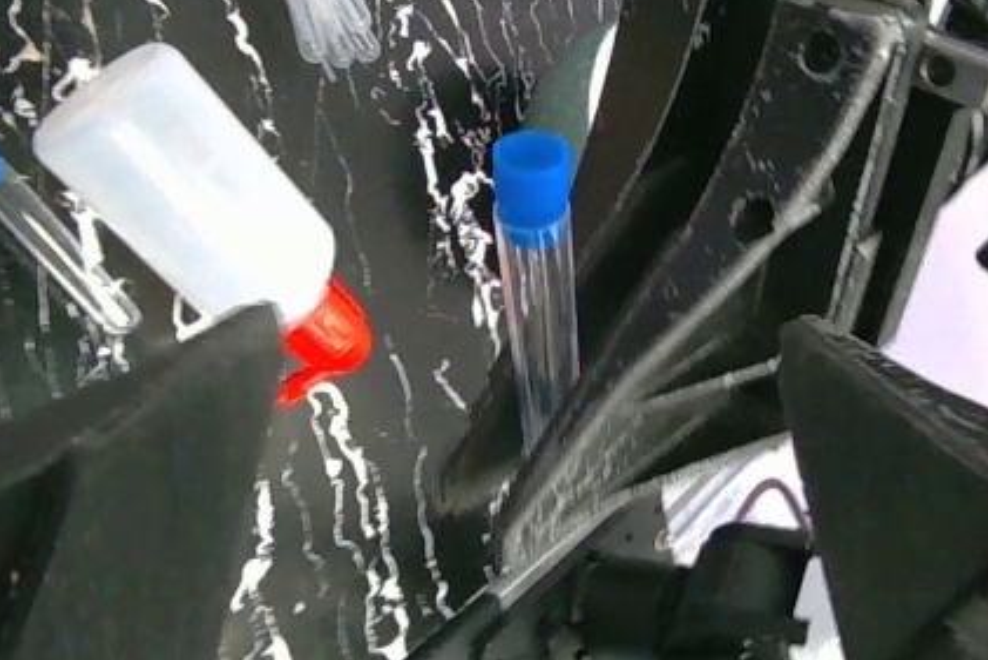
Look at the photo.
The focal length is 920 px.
(1) The tube at 1,189 is on the left or the right of the end effector?
Solution: left
(2) Please estimate how far the tube at 1,189 lies ahead of the gripper tips along its pointing axis. Give it in centimetres. Leave out the unit.
Solution: 12
